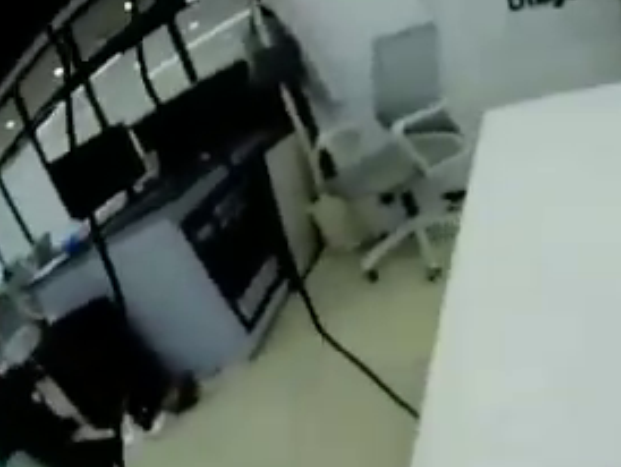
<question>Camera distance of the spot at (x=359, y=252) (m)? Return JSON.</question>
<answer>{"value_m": 2.48}</answer>
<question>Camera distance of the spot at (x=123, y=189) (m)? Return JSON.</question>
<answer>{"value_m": 2.45}</answer>
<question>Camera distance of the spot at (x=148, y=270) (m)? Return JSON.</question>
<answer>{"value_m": 1.83}</answer>
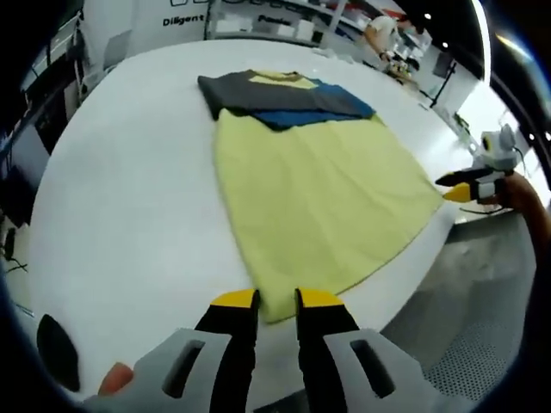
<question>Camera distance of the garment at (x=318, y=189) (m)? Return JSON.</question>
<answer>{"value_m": 0.18}</answer>
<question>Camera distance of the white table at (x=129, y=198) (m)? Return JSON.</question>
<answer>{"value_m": 0.13}</answer>
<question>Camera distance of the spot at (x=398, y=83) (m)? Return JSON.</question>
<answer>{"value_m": 1.15}</answer>
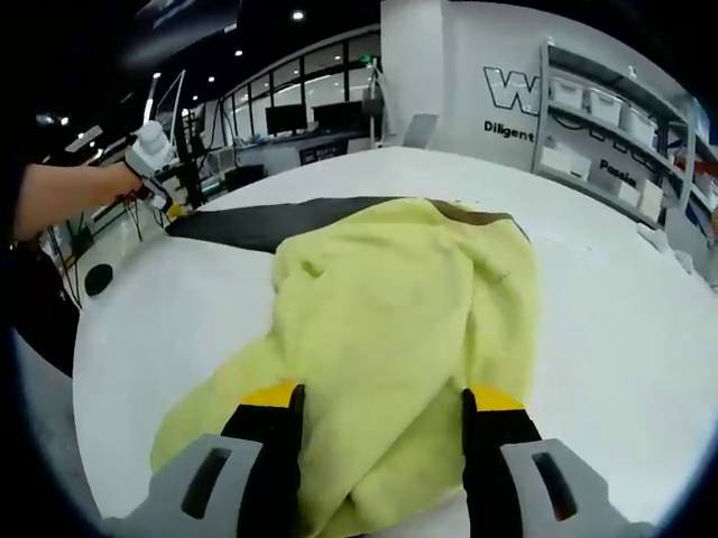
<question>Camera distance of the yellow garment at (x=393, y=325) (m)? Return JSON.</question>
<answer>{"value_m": 0.14}</answer>
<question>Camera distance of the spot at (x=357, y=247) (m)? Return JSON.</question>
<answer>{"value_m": 0.22}</answer>
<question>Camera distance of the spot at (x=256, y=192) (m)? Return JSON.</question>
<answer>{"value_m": 0.44}</answer>
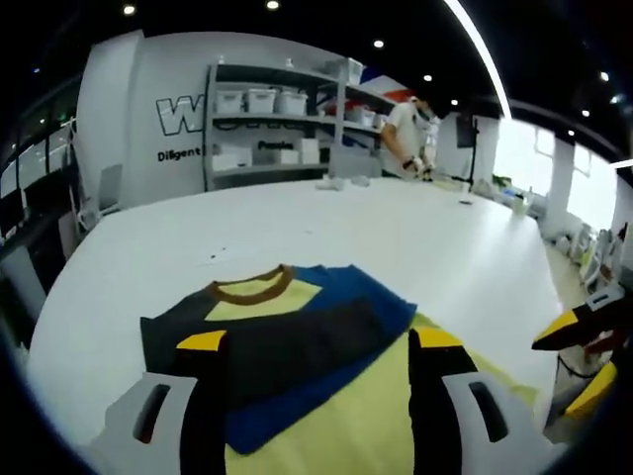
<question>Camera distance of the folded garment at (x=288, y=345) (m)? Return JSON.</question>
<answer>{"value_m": 0.21}</answer>
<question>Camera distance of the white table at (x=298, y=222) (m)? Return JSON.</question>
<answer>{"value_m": 0.55}</answer>
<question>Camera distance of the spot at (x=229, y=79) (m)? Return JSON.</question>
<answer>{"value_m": 1.75}</answer>
